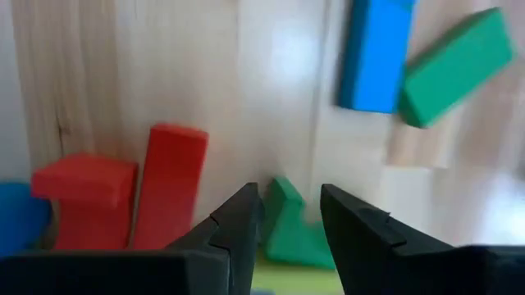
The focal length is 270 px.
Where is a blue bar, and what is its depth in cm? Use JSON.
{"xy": [373, 53], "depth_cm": 11.9}
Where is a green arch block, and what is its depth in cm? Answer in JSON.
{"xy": [289, 228], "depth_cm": 12.1}
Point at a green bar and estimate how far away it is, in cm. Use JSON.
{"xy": [455, 53], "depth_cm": 12.7}
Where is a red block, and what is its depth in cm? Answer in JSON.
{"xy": [82, 197], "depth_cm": 9.7}
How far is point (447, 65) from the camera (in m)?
0.127
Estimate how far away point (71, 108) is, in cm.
11.5
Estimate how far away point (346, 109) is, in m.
0.139
